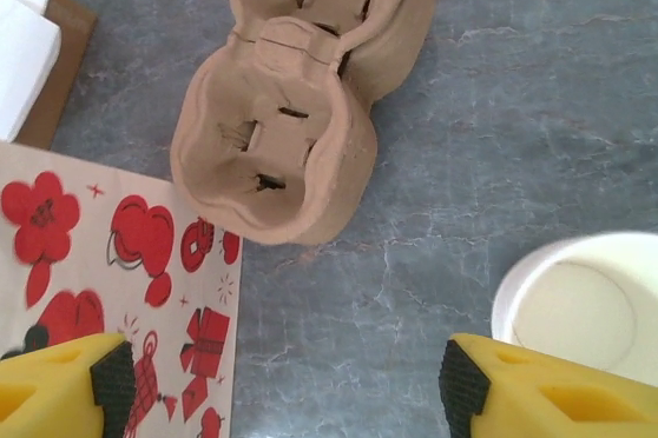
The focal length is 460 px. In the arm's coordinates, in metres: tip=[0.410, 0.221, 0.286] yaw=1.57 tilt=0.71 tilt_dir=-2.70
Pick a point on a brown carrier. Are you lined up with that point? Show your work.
Brown carrier: pixel (298, 79)
Where the gripper would land if lowered vertically: (411, 287)
Gap right in the image ~ -0.042 m
Gap up in the image ~ 0.118 m
Image right, in the arm's axes = (cos(yaw), sin(yaw)) = (cos(1.57), sin(1.57)) = (0.001, 1.000)
Image up, in the arm's axes = (-sin(yaw), cos(yaw)) = (-1.000, 0.001)
Move = gap right * image right + gap up * image up = -0.042 * (0.001, 1.000) + 0.118 * (-1.000, 0.001) = (-0.118, -0.042) m
Target = tip + move = (0.410, 0.221) + (-0.118, -0.042) = (0.292, 0.179) m
Length of the move = sqrt((-0.118)**2 + (-0.042)**2) = 0.125 m
Lined up (within 0.02 m)? 0.125 >= 0.02, so no
